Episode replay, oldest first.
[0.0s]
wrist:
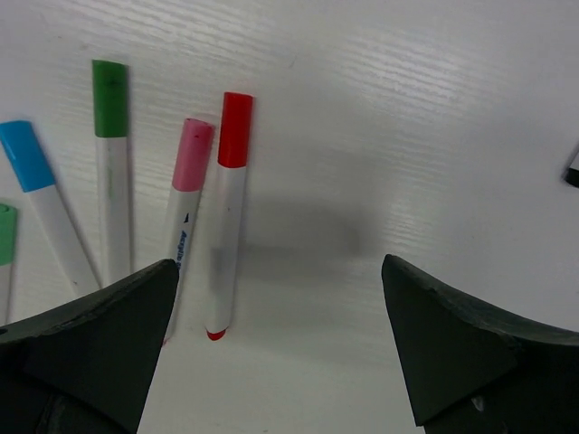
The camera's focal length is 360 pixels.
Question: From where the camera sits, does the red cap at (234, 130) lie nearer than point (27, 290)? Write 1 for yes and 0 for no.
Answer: 1

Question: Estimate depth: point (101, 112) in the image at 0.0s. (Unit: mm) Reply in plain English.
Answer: About 148 mm from the camera.

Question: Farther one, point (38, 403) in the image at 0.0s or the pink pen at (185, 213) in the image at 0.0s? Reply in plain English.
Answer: The pink pen at (185, 213) in the image at 0.0s lies farther out.

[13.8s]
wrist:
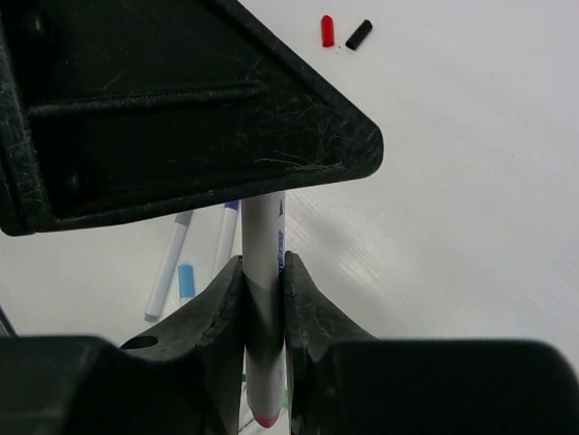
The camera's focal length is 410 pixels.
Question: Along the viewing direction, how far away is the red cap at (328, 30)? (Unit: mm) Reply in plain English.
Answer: Maybe 406 mm.

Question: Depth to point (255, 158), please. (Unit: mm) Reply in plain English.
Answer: About 95 mm.

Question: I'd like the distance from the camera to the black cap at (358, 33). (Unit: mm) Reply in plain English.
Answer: 394 mm, roughly.

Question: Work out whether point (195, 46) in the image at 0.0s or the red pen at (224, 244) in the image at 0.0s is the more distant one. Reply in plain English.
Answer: Probably the red pen at (224, 244) in the image at 0.0s.

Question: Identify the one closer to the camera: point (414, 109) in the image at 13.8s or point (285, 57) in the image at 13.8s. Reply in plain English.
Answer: Looks like point (285, 57) in the image at 13.8s.

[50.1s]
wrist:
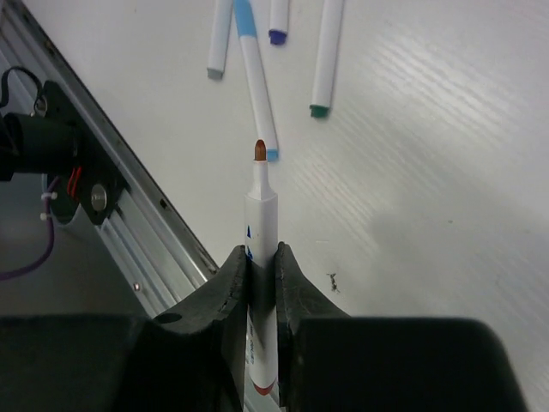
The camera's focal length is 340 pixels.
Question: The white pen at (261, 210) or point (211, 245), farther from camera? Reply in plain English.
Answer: Farther: point (211, 245)

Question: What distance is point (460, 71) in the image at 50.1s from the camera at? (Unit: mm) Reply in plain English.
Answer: 175 mm from the camera.

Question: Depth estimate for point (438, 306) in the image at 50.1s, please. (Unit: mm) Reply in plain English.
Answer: I'd say 187 mm.

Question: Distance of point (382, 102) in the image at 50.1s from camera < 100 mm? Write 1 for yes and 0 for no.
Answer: 0

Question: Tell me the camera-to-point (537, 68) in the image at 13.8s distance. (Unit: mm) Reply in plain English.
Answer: It's about 357 mm away.

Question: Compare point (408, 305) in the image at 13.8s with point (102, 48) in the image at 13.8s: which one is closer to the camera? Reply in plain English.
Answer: Looks like point (102, 48) in the image at 13.8s.

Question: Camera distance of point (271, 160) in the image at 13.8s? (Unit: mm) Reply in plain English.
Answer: That's 96 mm.

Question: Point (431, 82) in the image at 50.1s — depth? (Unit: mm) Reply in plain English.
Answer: Somewhere near 183 mm.

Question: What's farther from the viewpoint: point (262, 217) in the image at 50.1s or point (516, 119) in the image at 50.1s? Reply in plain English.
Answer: I'd go with point (516, 119) in the image at 50.1s.

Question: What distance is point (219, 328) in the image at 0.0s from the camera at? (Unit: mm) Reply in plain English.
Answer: Close to 186 mm.

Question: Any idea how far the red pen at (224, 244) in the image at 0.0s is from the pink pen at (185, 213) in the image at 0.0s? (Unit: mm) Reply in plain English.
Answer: Roughly 24 mm in a straight line.

